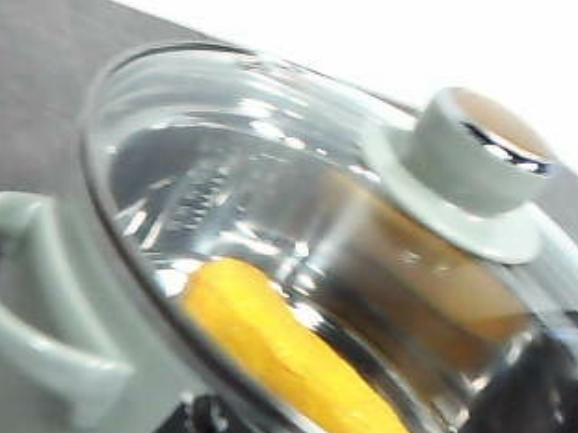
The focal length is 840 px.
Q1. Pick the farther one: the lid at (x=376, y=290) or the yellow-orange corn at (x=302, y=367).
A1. The lid.

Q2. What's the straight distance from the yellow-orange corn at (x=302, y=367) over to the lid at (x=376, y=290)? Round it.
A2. 9cm.

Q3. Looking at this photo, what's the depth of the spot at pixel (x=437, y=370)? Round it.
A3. 39cm.

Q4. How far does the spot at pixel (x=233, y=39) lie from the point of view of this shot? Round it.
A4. 87cm.

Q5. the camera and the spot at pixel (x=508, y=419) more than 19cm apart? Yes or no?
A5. Yes.

